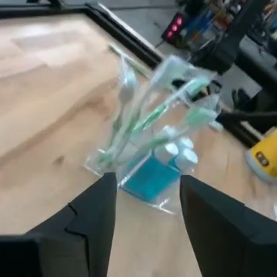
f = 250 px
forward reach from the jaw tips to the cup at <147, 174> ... 17.4 cm
